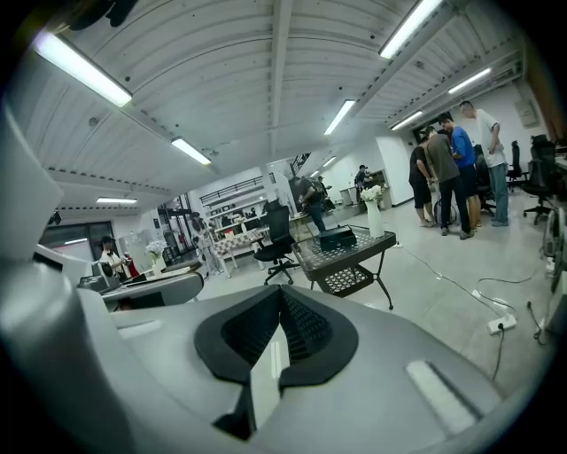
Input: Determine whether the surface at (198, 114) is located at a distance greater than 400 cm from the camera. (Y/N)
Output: N
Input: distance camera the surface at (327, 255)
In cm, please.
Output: Its depth is about 79.5 cm.
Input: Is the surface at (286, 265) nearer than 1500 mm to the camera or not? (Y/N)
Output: N
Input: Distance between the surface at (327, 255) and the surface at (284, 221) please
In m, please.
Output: approx 1.268 m
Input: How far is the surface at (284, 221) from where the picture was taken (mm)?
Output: 2019 mm, roughly.
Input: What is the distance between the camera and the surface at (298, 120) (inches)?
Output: It's 105.2 in away.
